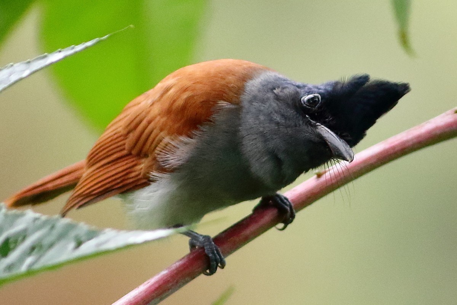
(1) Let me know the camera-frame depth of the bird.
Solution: Approximately 23.7 cm
